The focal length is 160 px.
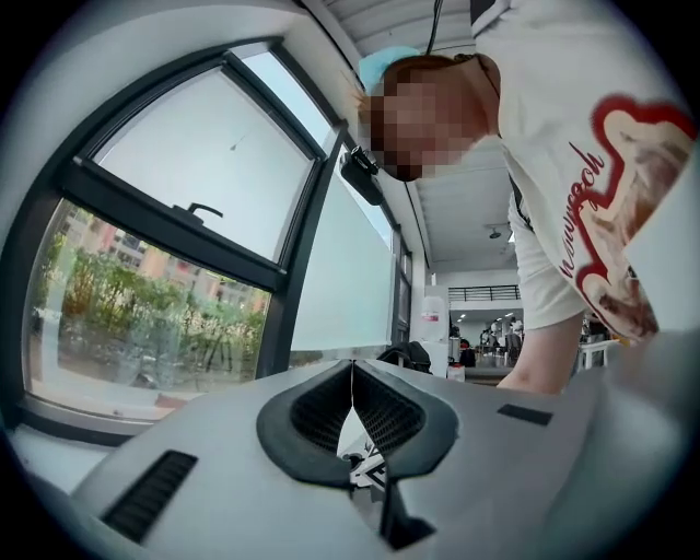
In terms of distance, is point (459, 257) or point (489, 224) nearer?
point (489, 224)

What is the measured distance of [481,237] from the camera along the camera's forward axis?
2855 mm

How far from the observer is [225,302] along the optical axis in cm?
53.7

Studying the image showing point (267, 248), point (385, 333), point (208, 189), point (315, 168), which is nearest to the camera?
point (208, 189)

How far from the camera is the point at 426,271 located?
3.28 meters

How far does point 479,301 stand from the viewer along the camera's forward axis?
4201mm

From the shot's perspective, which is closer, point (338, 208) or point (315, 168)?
point (315, 168)

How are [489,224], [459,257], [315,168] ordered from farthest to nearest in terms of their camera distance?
[459,257] → [489,224] → [315,168]

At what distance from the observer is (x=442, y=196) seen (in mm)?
2187

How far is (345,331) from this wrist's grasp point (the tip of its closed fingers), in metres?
1.13

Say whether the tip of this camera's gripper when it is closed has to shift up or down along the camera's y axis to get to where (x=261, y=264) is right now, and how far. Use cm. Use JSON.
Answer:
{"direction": "up", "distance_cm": 10.8}

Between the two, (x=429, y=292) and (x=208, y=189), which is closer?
(x=208, y=189)

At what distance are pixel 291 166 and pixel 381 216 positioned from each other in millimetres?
1603

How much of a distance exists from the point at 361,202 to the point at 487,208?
2.23 metres

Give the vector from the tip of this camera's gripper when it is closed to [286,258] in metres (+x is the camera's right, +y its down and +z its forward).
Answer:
(-0.293, -0.138, 0.581)

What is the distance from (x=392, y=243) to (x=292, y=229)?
6.630 feet

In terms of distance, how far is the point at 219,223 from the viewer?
47.8 cm

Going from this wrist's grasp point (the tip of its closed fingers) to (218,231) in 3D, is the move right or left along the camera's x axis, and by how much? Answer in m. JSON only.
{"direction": "left", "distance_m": 0.473}

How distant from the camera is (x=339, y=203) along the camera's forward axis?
3.956 feet

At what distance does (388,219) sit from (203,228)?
2374 mm

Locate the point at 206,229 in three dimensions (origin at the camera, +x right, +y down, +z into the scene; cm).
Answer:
(-47.0, -15.9, 42.1)

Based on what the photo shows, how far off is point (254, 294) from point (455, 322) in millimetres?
5376

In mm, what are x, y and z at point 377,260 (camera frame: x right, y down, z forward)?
(302, -193, 1823)

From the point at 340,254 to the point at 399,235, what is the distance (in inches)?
68.69

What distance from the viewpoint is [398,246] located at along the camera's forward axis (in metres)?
2.50

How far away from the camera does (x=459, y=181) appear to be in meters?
1.85

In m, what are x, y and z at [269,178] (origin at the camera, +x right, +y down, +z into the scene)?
(-0.382, -0.467, 0.659)
